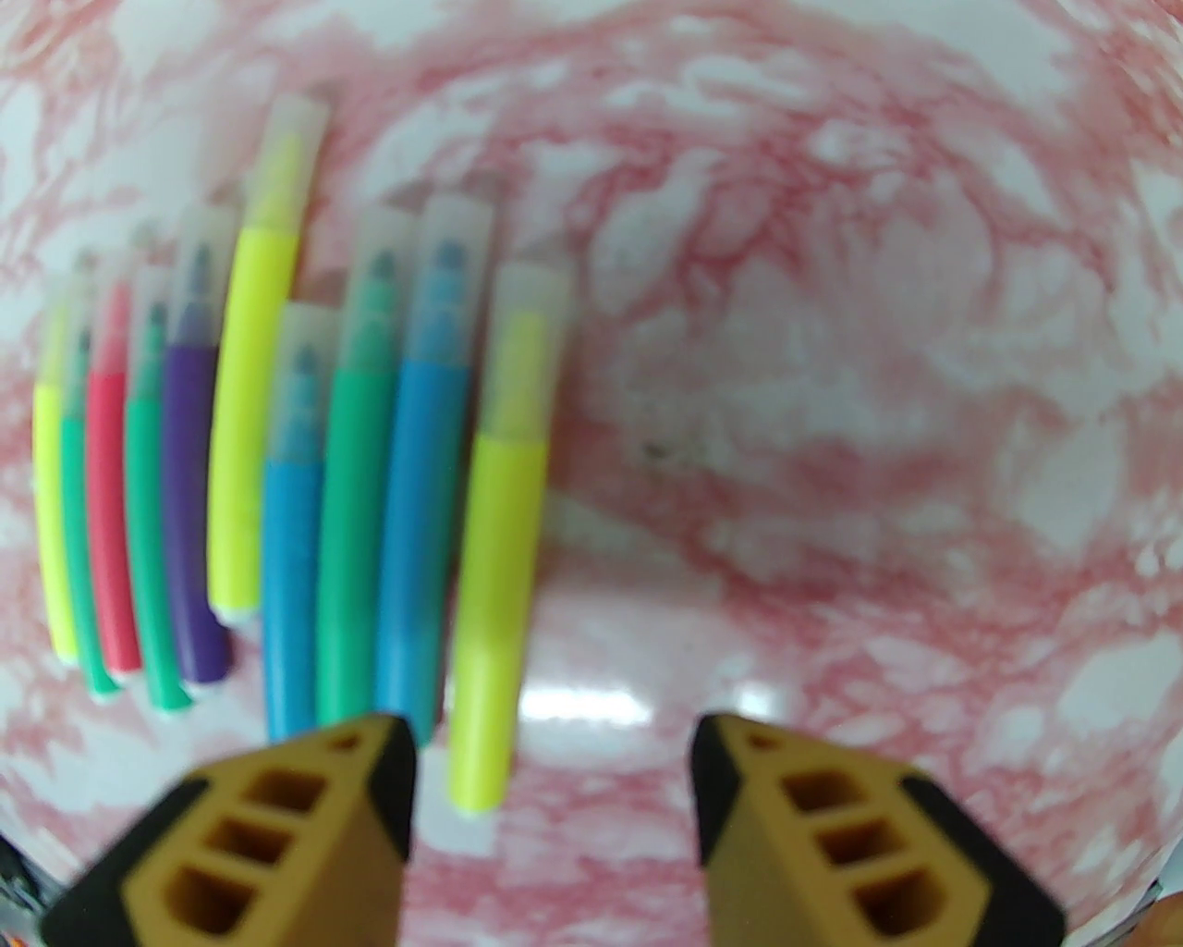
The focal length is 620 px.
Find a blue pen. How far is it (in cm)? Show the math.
Pixel: (457, 222)
Edges: (390, 463), (460, 471)
Size in pixels = √((460 - 390)² + (471 - 463)²) = 70 px
Physical size ≈ 1.5 cm
Distance = focal length × physical size / size in pixels = 620 × 1.5 / 70 = 13.3 cm
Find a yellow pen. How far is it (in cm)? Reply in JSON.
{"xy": [269, 241], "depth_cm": 12.6}
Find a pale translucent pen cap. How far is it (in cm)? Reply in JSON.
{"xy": [298, 119], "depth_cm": 13.3}
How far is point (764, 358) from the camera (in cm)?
12.7
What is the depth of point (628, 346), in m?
0.130
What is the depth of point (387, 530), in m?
0.127
